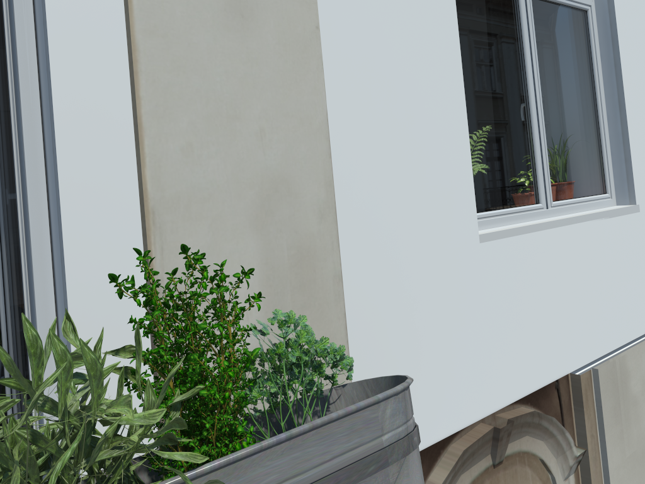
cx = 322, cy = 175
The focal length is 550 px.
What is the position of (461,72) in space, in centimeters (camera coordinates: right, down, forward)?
(61, -46, 246)

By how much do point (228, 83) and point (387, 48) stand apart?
2.62 ft

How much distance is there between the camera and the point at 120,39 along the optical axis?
1.54 metres

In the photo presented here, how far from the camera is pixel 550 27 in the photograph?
321 cm

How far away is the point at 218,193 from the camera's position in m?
1.59

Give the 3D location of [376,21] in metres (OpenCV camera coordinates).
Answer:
(0.21, -0.60, 2.16)

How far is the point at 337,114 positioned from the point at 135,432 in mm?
1647

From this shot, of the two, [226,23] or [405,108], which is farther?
[405,108]

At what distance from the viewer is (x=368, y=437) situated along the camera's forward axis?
1.91 feet

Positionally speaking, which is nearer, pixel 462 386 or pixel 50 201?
pixel 50 201

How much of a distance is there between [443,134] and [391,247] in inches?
22.1

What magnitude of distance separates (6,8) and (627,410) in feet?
10.9

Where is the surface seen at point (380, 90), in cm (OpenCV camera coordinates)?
(22, -33, 214)

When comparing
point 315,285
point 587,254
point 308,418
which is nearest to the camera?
point 308,418

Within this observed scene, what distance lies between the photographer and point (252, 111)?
1.68 metres

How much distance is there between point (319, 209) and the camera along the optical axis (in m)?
1.80

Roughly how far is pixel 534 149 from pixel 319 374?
2627 millimetres

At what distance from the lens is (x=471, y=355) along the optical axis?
2.34 m

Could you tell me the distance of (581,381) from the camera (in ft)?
8.99

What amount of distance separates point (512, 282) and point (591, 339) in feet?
2.54

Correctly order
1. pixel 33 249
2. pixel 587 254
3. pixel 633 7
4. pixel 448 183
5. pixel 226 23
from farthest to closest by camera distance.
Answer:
pixel 633 7 → pixel 587 254 → pixel 448 183 → pixel 226 23 → pixel 33 249

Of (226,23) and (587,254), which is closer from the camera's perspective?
(226,23)

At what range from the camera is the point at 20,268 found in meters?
5.78
